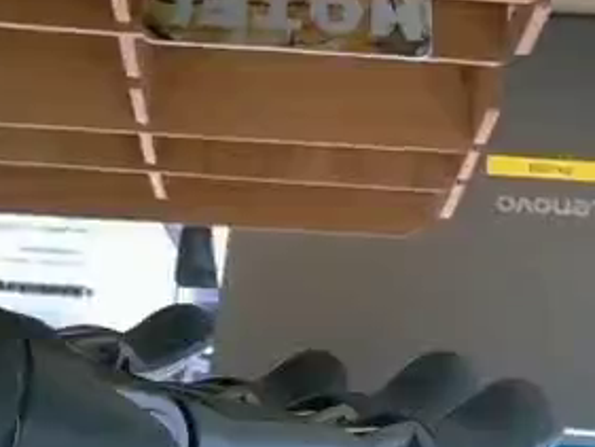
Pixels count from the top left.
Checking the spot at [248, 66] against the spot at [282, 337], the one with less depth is the spot at [248, 66].
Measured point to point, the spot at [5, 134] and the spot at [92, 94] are 5cm apart.
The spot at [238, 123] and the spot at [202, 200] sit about 5cm from each other.
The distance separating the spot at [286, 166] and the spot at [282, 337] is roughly 20cm.
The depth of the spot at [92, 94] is 30cm.
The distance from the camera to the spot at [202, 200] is 33cm.
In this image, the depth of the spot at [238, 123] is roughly 29cm.
